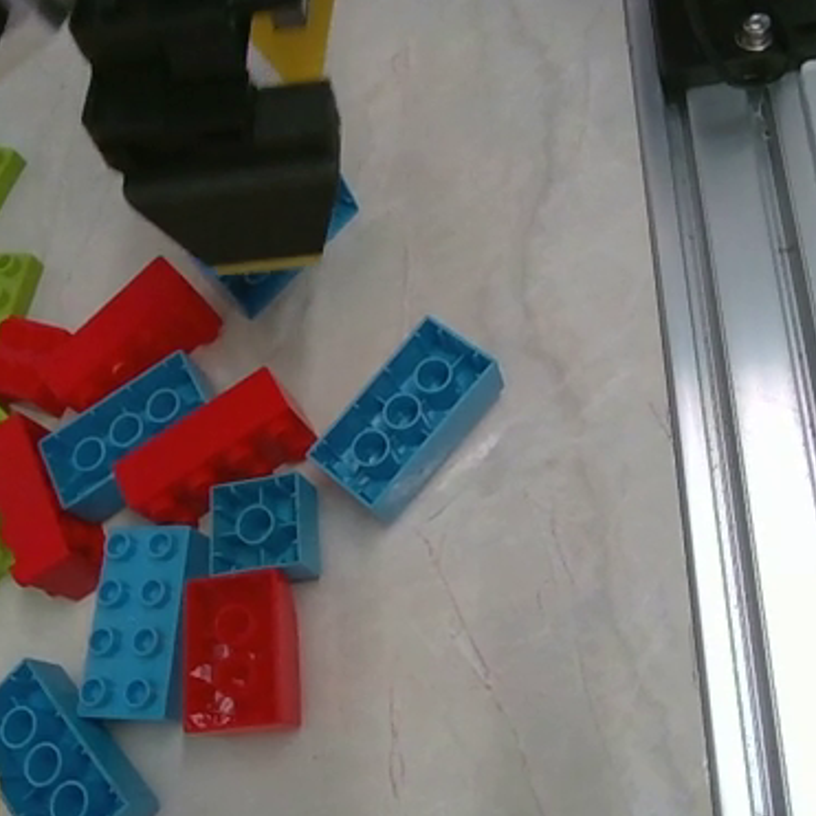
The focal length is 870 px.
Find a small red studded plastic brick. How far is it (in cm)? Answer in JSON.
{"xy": [240, 619], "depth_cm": 27.5}
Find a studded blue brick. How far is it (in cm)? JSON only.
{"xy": [133, 647], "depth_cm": 27.4}
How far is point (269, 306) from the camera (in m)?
0.342
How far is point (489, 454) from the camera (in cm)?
29.6
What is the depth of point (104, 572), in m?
0.293
